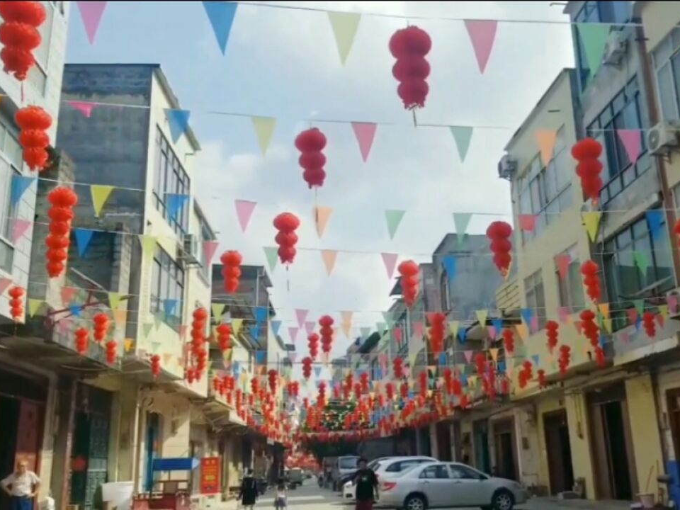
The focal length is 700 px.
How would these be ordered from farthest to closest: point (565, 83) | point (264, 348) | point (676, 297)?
point (264, 348) → point (565, 83) → point (676, 297)

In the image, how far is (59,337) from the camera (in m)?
12.5

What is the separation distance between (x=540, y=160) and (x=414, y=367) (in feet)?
61.7

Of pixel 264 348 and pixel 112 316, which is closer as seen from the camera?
pixel 112 316

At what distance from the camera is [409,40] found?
7085mm

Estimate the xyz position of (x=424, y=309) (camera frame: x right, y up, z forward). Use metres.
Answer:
(4.80, -3.11, 39.23)

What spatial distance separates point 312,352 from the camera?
20.6 metres

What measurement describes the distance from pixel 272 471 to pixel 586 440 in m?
48.9

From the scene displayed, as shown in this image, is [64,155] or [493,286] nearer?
[64,155]

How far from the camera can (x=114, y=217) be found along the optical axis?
1790 cm

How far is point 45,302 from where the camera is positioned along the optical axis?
1189 centimetres

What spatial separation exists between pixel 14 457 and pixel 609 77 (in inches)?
629

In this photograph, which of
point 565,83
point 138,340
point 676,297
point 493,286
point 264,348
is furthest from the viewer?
point 264,348

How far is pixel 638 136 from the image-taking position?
10.7 m

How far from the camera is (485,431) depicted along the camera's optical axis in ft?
105

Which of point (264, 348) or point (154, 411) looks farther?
point (264, 348)

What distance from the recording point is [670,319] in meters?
14.4

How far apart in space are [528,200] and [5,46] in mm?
19025

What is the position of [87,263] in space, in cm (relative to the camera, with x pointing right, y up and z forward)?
(-607, -20, 1706)

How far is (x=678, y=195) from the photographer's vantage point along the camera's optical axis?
14.3m

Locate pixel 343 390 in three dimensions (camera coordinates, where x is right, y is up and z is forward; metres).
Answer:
(0.16, -6.37, 32.71)

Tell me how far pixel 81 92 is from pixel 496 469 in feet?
70.0

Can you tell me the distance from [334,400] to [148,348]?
34.4 m
